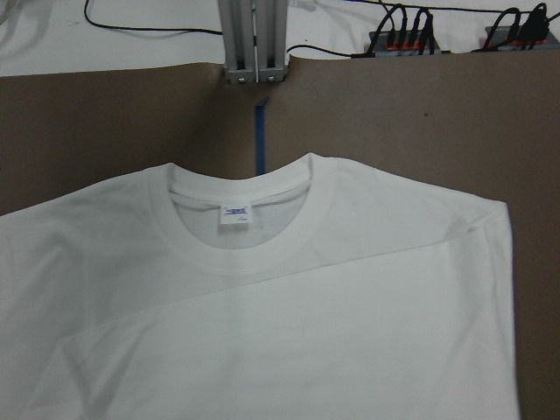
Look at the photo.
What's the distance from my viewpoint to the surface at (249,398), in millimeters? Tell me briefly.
Somewhere near 358mm.
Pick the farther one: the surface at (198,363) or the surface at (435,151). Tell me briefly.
The surface at (435,151) is the farther one.
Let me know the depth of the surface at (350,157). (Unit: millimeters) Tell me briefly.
The surface at (350,157) sits about 434mm away.
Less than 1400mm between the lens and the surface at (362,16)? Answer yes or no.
Yes.
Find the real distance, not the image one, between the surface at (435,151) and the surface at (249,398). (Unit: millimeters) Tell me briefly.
roughly 311mm
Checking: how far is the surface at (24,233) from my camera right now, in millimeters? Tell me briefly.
That's 405mm.
